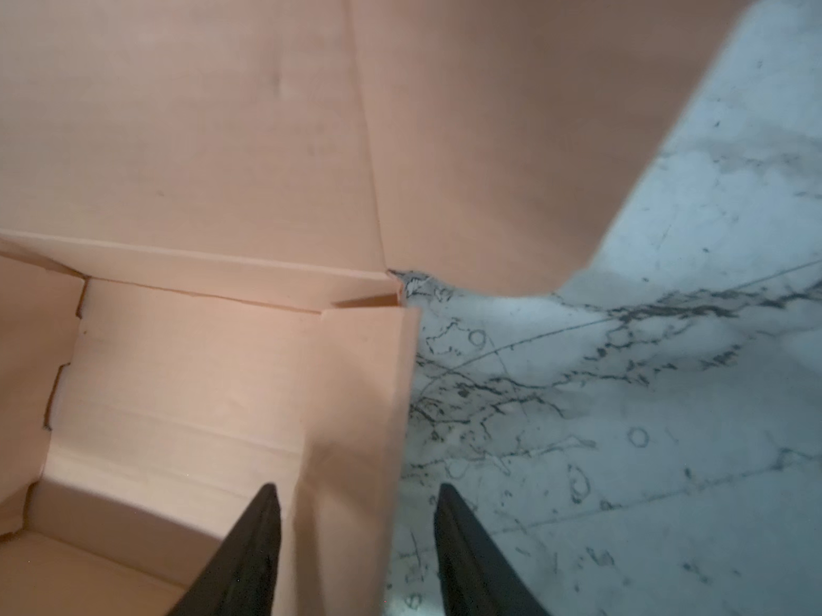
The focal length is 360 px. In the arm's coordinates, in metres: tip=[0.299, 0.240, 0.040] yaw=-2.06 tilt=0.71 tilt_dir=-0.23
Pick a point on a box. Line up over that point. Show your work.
Box: at (176, 384)
Where the gripper would land: (382, 482)
Offset right in the picture: about -0.084 m
Offset up in the picture: about 0.031 m
Picture right, in the arm's axes = (cos(yaw), sin(yaw)) = (cos(-2.06), sin(-2.06)) = (-0.470, -0.883)
Picture up, in the arm's axes = (-sin(yaw), cos(yaw)) = (0.883, -0.470)
Move = offset right * picture right + offset up * picture up = -0.084 * (-0.470, -0.883) + 0.031 * (0.883, -0.470) = (0.067, 0.060) m
Goal = tip + move = (0.299, 0.240) + (0.067, 0.060) = (0.366, 0.300) m
Length of the move = sqrt(0.067^2 + 0.060^2) = 0.090 m
Already lined up (within 0.02 m)? 0.090 >= 0.02, so no
